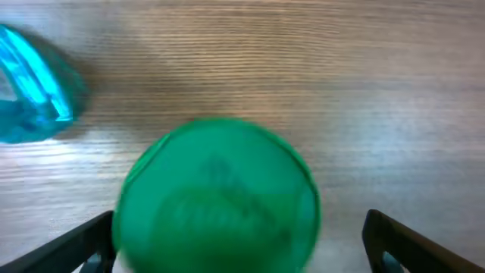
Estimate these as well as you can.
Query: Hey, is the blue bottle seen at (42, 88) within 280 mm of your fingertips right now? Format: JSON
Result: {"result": true}
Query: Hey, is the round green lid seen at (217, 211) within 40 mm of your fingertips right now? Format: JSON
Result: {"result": true}
